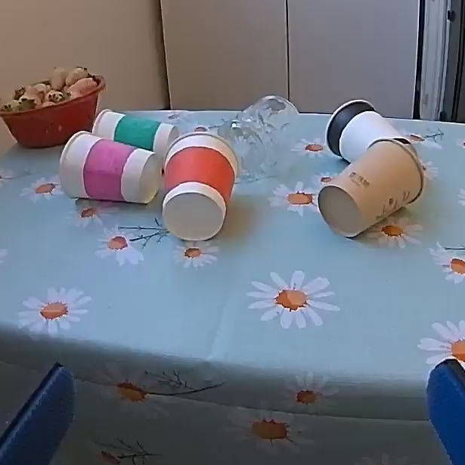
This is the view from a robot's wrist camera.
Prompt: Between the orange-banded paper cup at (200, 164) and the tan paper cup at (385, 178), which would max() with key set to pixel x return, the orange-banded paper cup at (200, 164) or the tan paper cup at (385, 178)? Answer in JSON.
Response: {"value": "the tan paper cup"}

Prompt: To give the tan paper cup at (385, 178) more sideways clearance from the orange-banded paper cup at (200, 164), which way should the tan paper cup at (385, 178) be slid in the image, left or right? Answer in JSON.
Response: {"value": "right"}

